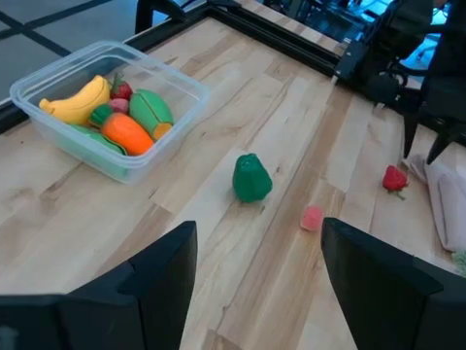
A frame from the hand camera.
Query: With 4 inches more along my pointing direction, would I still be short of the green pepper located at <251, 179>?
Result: yes
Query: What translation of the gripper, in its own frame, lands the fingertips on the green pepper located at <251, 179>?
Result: right 0.6 inches / down 2.8 inches / forward 9.8 inches
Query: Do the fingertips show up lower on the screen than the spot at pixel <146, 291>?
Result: no
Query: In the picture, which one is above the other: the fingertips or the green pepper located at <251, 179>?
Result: the green pepper located at <251, 179>
